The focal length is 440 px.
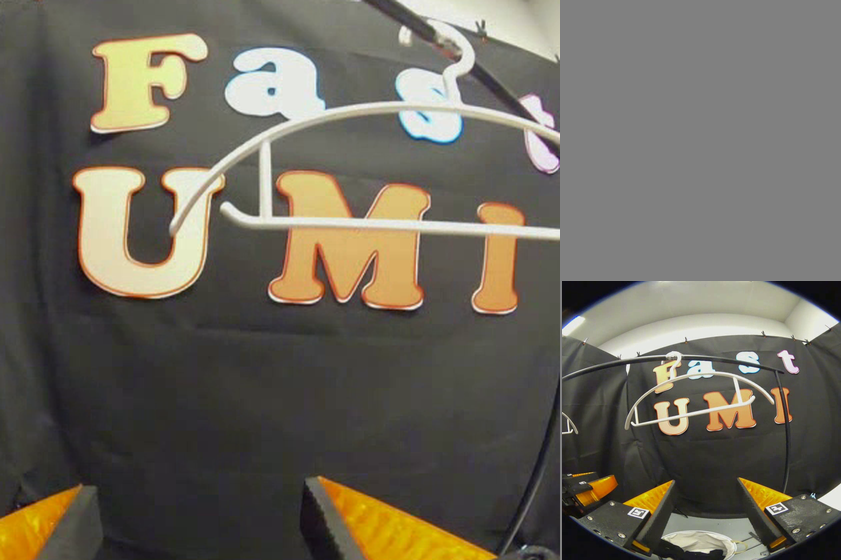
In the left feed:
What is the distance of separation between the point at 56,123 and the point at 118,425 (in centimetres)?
77.5

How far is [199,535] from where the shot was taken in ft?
2.783

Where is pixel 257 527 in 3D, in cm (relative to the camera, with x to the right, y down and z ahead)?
(-2.6, 66.9, 86.6)

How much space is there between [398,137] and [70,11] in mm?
896

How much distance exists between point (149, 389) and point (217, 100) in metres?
0.709

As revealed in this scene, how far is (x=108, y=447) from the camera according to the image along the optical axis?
825 millimetres

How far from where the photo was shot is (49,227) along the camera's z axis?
810 mm

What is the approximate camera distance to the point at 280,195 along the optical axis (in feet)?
2.848

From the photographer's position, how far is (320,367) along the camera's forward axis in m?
0.888

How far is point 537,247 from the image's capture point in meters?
0.853

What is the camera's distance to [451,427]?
0.845 m

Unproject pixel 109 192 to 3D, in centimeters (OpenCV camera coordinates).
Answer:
(-34.4, -21.0, 81.3)

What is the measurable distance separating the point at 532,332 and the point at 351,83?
0.720 m

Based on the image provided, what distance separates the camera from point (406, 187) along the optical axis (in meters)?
0.937

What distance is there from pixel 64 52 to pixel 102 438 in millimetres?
1032

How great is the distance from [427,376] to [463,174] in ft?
1.771

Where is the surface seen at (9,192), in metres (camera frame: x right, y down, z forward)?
(-0.592, -0.233, 0.797)

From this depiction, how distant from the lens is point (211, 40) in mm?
831
